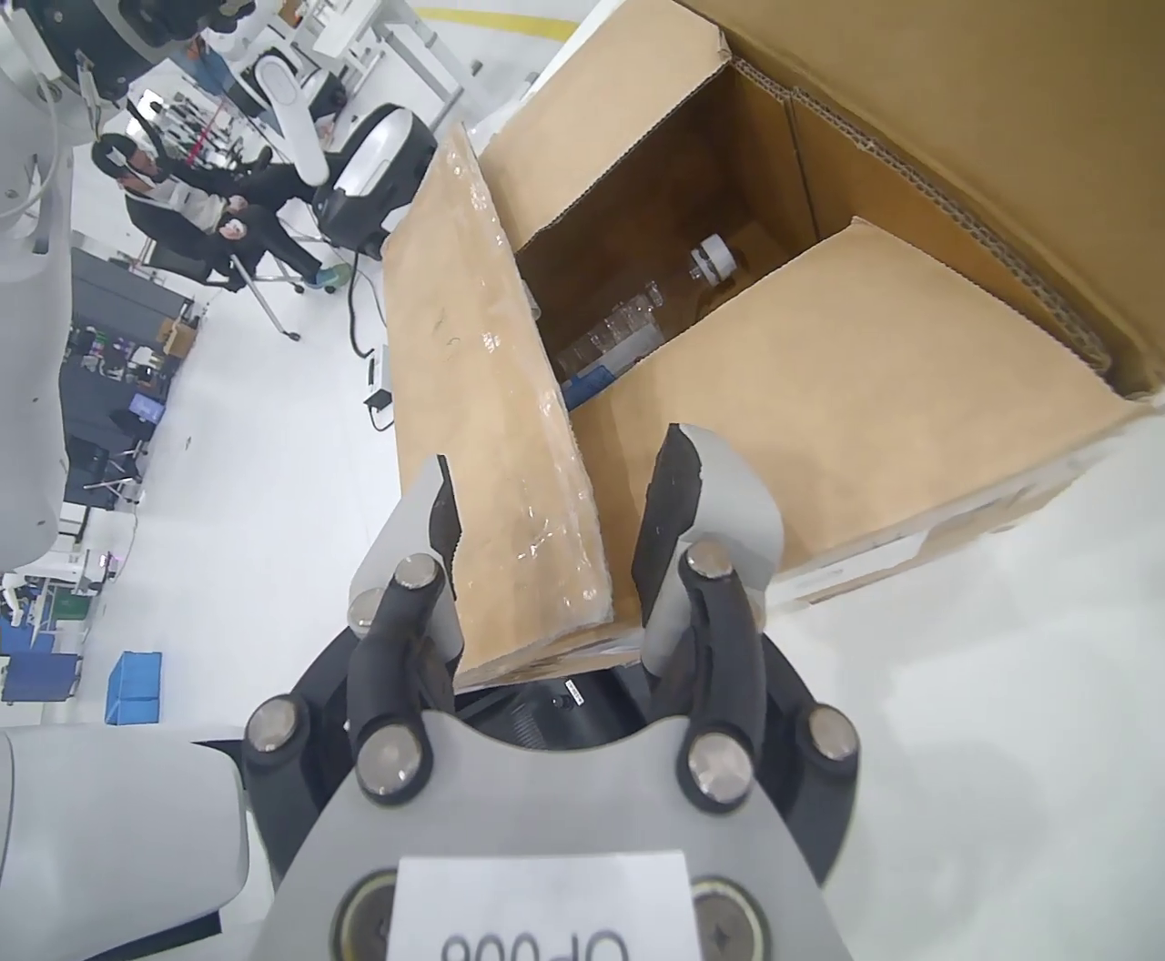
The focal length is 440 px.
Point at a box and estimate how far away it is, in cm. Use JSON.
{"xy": [876, 311], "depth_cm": 12.6}
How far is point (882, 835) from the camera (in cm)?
19.1
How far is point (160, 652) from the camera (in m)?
2.396
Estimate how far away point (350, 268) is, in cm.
241.5
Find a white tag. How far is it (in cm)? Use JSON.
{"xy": [608, 905], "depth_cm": 4.5}
